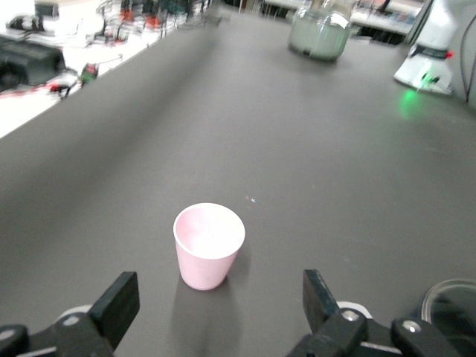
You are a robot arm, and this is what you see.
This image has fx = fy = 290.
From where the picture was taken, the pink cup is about 13.8 inches away.
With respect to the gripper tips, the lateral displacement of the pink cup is 1.1 inches to the left.
